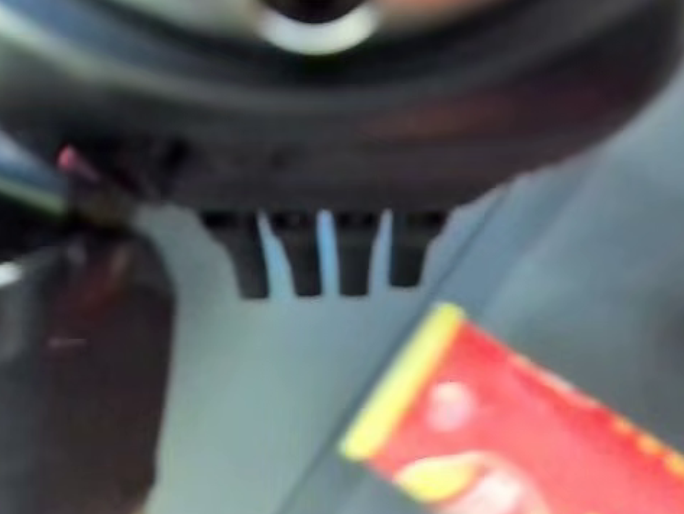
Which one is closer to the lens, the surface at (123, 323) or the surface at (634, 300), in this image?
the surface at (123, 323)

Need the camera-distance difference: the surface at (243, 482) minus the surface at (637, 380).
10 centimeters

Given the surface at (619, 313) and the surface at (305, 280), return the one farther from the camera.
the surface at (619, 313)

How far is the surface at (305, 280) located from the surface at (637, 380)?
26 centimeters

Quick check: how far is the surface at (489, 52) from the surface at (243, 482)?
40 centimeters

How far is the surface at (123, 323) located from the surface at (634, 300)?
30 centimeters

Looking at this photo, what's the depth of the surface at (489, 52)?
5 centimeters

